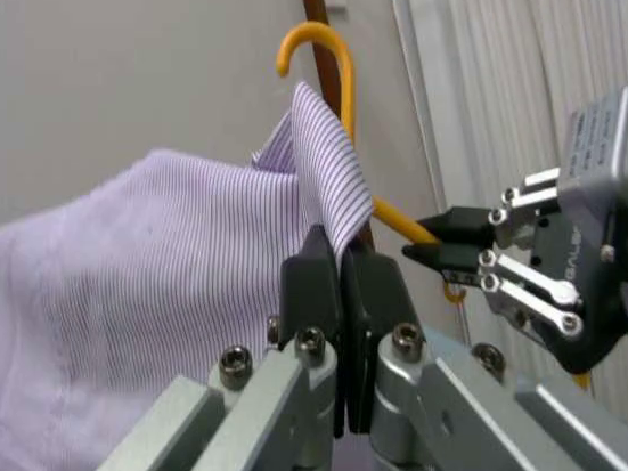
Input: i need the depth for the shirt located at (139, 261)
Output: 17.6 centimetres.
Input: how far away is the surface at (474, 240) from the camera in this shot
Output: 26.0 centimetres.
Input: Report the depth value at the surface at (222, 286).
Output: 17.0 centimetres.
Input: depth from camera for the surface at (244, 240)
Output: 17.3 centimetres.
